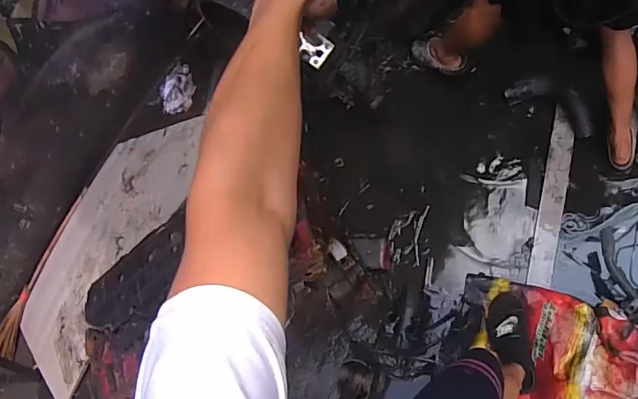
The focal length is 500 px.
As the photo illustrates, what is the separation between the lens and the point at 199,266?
287mm

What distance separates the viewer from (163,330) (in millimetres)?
258

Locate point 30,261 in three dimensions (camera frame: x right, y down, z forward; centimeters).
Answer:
(-168.8, 31.2, 244.2)

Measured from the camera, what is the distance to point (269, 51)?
37.5cm

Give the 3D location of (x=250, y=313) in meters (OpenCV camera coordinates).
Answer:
(-0.038, 0.059, 0.256)

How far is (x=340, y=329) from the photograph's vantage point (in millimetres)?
1619

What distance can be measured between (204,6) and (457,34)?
85.7cm

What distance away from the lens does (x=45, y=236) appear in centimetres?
243.2

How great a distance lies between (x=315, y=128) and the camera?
1.812 metres

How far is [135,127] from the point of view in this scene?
92.27 inches

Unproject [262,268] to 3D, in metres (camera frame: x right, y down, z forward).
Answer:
(-0.034, 0.039, 0.281)

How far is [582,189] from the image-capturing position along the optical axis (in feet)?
4.808

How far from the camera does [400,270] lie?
1590mm
